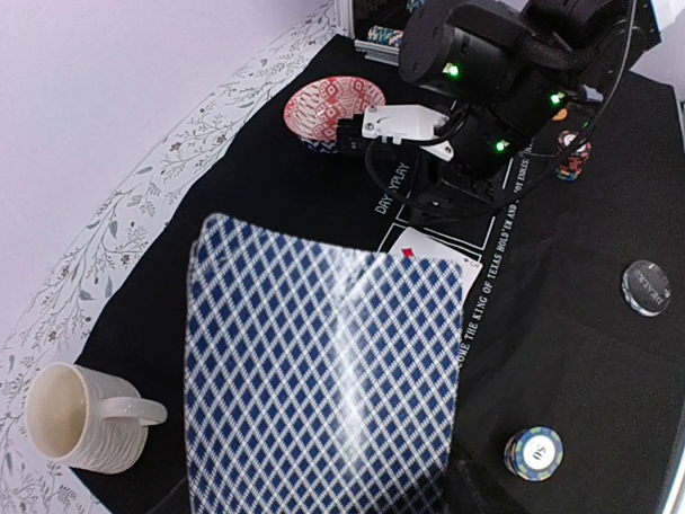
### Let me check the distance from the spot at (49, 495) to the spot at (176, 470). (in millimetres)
It's about 188 mm.

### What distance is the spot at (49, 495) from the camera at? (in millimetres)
The depth is 281 mm.

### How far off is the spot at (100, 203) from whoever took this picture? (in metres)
I'd say 0.471 m.

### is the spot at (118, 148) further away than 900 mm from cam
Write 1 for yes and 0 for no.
0

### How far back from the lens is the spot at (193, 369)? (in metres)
It's 0.062 m away.

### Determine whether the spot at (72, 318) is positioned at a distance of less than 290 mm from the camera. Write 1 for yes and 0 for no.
0

